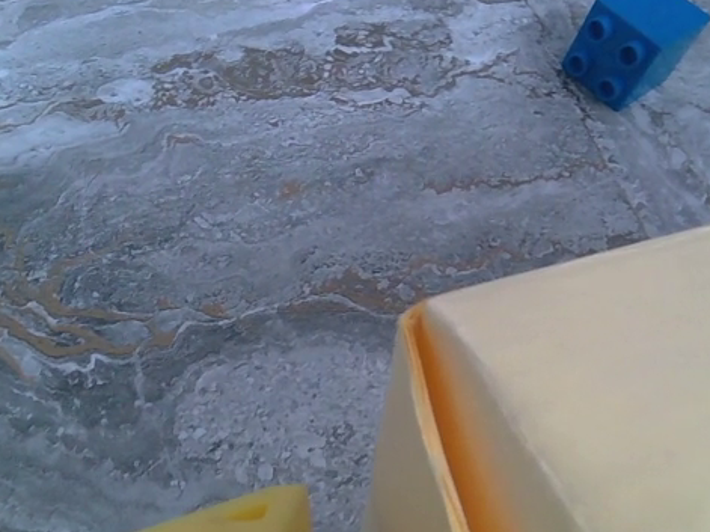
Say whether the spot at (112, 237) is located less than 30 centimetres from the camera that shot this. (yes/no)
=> Yes
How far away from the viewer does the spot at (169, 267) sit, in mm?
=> 169 millimetres
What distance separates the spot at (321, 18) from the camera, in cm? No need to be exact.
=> 24 centimetres
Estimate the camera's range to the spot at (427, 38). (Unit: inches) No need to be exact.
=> 10 inches
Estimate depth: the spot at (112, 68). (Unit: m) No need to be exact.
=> 0.21 metres
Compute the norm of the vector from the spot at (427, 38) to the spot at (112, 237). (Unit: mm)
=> 147 millimetres
